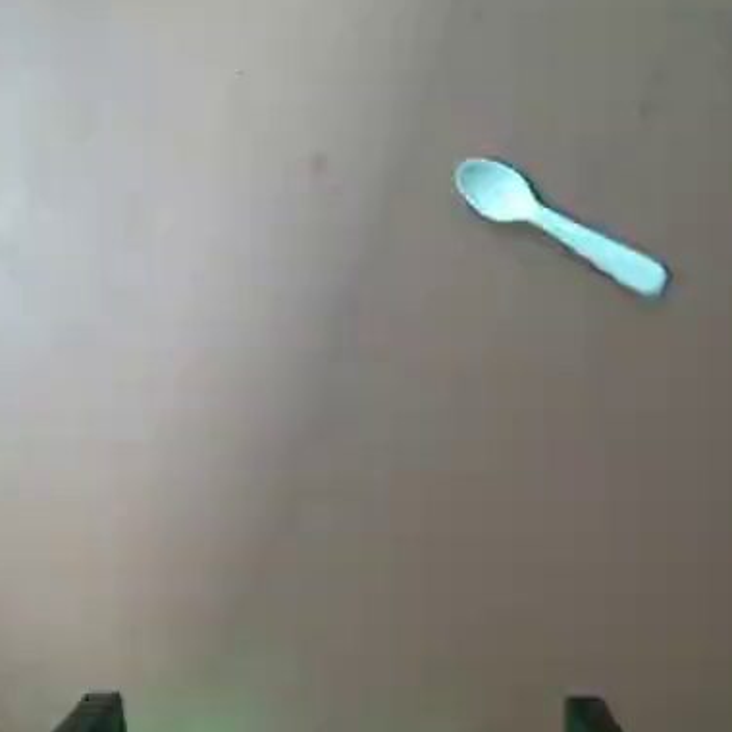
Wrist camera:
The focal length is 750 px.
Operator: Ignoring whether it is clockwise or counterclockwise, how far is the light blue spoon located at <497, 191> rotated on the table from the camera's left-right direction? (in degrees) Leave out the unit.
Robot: 30
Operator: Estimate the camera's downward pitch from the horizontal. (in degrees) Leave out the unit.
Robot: 75
